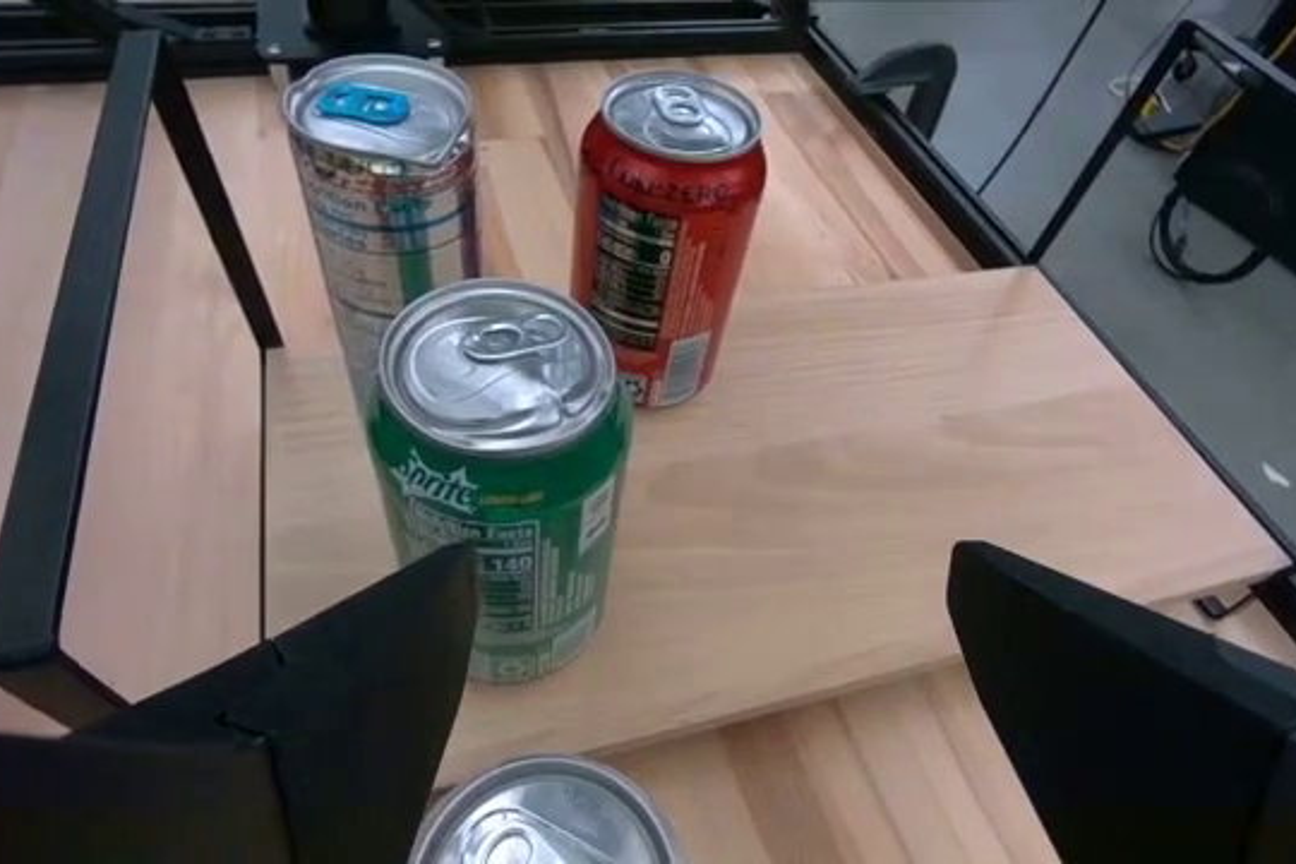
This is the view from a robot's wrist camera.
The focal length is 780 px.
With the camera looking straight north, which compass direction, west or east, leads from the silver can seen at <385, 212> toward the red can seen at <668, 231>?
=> East
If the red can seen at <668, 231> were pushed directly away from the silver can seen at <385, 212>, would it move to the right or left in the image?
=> Right
